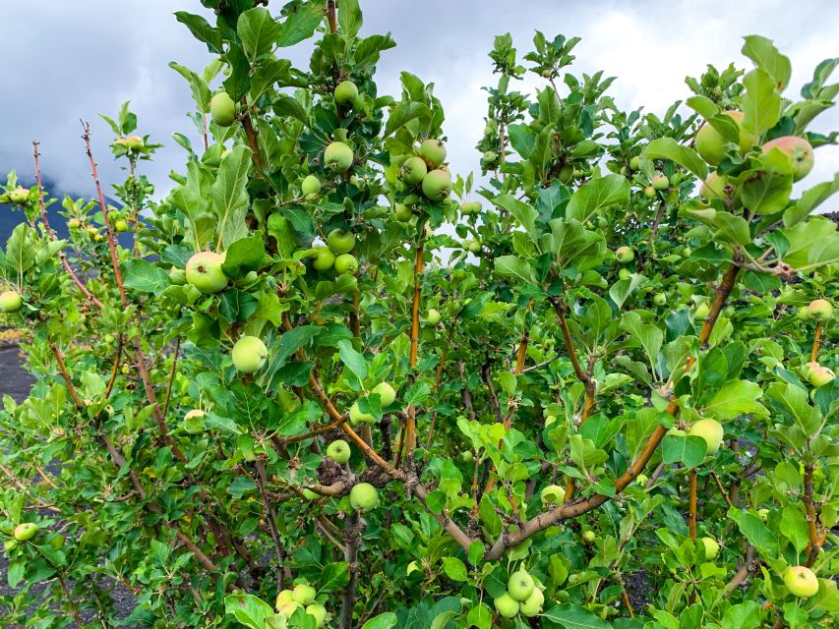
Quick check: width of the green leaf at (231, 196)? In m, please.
0.042 metres.
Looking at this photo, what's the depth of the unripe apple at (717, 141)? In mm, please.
544 millimetres.
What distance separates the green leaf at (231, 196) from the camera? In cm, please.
60.3 centimetres.
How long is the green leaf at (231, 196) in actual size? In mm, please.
113 millimetres.
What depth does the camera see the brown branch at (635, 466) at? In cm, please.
59.6 centimetres.
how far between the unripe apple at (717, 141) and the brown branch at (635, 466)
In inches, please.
13.4 inches.
